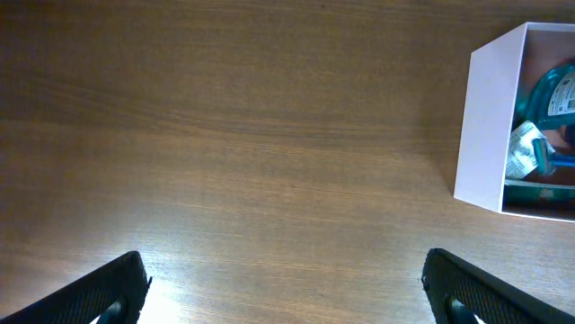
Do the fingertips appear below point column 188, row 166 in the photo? Yes
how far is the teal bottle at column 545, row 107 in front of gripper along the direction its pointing About 0.262m
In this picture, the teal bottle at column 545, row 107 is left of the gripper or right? Right
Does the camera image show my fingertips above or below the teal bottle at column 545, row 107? Below
